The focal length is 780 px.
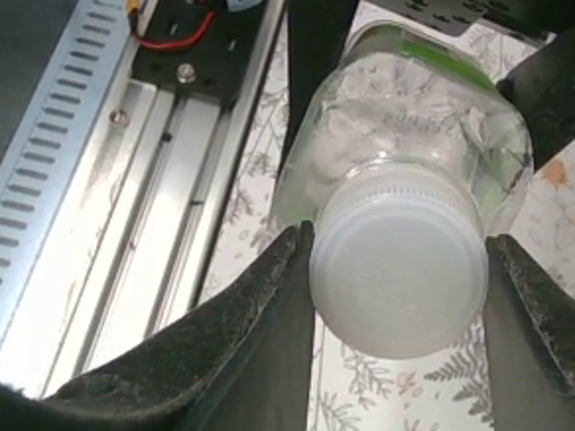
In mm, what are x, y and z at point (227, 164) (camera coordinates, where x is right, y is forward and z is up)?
(-37, 505, 33)

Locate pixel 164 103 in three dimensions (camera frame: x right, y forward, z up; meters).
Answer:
(-0.078, 0.517, 0.074)

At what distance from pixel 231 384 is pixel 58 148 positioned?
0.441m

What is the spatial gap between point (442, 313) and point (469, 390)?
0.345 m

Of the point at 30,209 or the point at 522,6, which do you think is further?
the point at 30,209

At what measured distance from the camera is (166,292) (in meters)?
0.472

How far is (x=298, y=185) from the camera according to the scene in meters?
0.188

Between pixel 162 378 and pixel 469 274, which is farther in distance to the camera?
pixel 469 274

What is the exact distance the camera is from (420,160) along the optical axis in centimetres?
16.0

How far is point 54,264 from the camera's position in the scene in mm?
470

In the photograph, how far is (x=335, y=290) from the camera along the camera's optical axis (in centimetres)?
14.0

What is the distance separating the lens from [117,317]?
462mm

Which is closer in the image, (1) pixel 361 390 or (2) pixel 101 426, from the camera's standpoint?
(2) pixel 101 426

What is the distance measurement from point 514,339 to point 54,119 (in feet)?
1.458

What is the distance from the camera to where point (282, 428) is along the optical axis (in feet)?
0.354

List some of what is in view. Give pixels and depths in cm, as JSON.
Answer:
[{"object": "round white cap", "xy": [398, 258], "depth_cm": 13.7}]

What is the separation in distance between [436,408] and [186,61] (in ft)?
0.889

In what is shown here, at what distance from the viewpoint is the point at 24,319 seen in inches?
17.98
